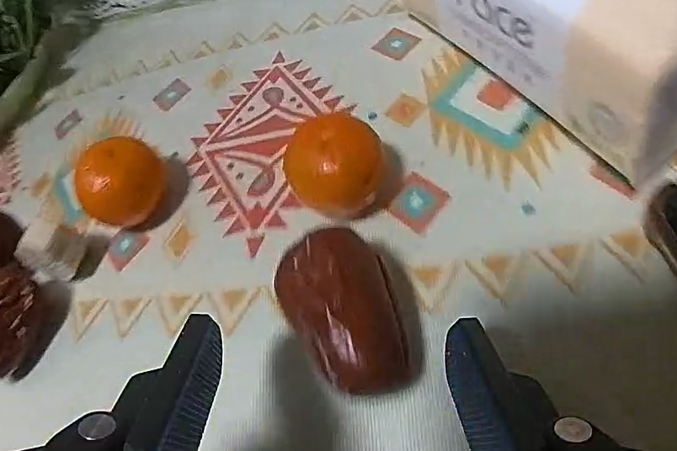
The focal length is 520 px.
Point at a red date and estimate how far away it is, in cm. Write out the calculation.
Location: (346, 315)
Edge pixels: (313, 231), (368, 393)
Size in the image = sqrt((368 - 313)^2 + (393 - 231)^2) = 171 px
Actual size: about 4.4 cm
Distance from the camera = focal length * actual size / size in the image = 520 * 4.4 / 171 = 13.4 cm
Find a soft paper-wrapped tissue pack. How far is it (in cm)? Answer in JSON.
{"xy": [583, 16], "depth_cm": 12.6}
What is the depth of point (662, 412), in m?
0.11
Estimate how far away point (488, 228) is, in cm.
15.6
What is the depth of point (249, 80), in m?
0.24
